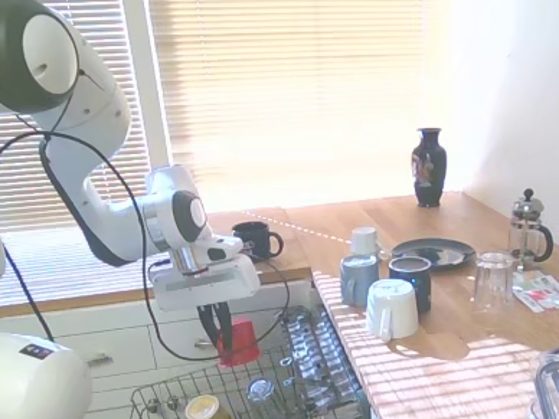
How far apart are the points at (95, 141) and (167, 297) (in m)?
0.409
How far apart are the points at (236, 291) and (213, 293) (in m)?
0.045
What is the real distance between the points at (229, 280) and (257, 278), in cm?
4.9
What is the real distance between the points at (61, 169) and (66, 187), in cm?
4.3
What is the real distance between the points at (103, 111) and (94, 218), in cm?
21.8
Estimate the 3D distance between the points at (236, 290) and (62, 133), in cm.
41.9
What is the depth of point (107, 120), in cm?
67.3
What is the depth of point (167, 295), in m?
1.041
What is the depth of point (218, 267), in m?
0.990
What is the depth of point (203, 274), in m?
1.011
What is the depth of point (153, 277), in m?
1.032
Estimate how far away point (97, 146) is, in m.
0.689
